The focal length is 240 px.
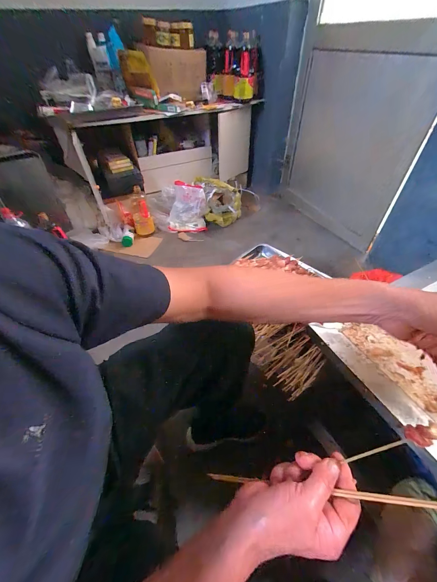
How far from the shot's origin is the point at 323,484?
0.794ft

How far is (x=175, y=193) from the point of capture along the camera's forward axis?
1.432m

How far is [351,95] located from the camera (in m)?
1.181

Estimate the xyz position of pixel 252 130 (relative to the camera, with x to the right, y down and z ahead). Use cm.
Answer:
(21.5, -101.4, 154.6)

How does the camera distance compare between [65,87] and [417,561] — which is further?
[65,87]

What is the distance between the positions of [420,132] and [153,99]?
122.2cm

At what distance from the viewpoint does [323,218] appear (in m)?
1.609

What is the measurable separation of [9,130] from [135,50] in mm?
666

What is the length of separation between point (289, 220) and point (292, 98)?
0.660 meters

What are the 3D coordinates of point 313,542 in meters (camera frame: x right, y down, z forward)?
(0.084, 0.222, 0.216)

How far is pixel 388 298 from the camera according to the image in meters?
0.290

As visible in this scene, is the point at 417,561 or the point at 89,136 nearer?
the point at 417,561

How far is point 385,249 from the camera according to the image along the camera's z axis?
1.183 metres

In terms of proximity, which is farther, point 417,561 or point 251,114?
point 251,114

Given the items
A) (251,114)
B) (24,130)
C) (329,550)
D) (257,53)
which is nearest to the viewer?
(329,550)

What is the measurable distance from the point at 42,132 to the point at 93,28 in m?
0.495

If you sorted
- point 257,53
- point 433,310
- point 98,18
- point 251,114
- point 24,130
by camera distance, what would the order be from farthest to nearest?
point 251,114 > point 257,53 > point 24,130 > point 98,18 > point 433,310

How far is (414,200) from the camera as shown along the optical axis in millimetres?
996

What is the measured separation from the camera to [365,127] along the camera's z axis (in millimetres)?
1249

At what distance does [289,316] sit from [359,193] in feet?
4.748

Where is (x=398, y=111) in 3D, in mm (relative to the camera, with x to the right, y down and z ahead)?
(805, -803, 1096)

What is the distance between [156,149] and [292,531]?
1726 millimetres

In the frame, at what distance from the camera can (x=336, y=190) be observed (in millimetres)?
1510
